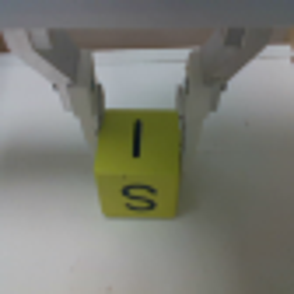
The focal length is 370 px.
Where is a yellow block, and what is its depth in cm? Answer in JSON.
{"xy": [138, 162], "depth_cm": 15.8}
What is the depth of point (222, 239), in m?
0.162
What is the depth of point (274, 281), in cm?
15.1
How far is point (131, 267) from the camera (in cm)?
15.5
